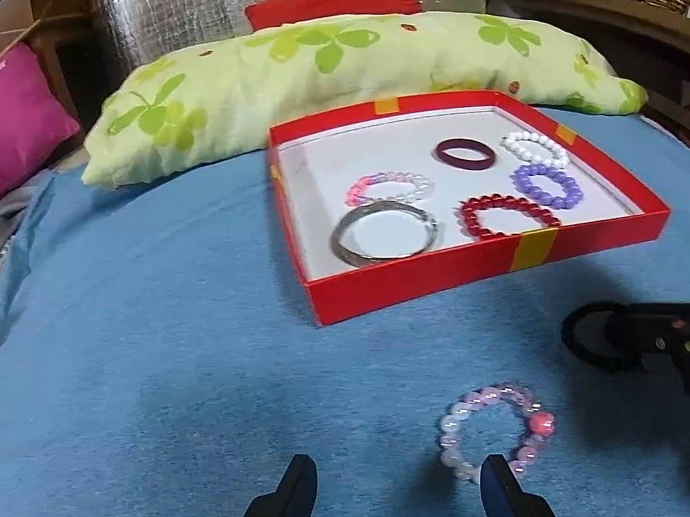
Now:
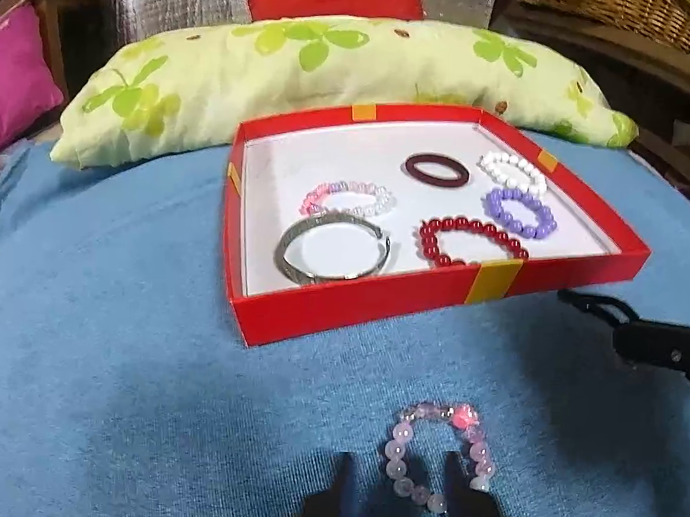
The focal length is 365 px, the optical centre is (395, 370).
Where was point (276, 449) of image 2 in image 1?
[359, 412]
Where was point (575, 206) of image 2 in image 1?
[597, 175]
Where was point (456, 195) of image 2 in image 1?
[487, 175]
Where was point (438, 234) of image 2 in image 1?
[477, 212]
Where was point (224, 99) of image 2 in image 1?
[250, 107]
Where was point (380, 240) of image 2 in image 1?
[426, 222]
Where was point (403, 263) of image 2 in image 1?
[450, 240]
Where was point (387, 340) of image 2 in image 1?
[448, 309]
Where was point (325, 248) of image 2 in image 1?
[377, 233]
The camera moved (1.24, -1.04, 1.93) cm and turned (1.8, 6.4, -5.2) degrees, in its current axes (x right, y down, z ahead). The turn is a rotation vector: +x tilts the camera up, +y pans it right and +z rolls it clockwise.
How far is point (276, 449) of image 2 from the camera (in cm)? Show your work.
Match in image 1: (359, 412)
Lens distortion: too large to triangulate
Estimated depth ≈ 14.1 cm
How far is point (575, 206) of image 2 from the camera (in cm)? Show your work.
Match in image 1: (597, 175)
Lens distortion: too large to triangulate
Estimated depth ≈ 26.2 cm
